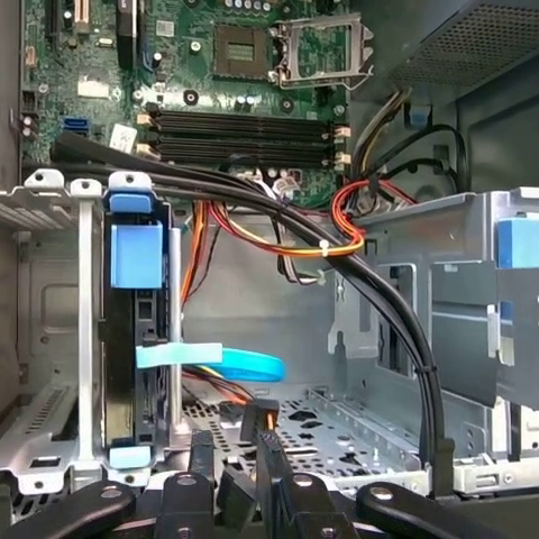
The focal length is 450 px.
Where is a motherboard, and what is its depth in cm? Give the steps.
Location: (176, 81)
Endpoints: (23, 96), (346, 103)
Span in pixels = sqrt((346 - 23)**2 + (103 - 96)**2) = 323 px
Actual span ~ 24.2 cm
Distance from the camera = focal length * actual span / span in pixels = 450 * 24.2 / 323 = 33.7 cm
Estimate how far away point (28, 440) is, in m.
0.209
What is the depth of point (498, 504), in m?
0.196
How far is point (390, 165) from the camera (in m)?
0.369
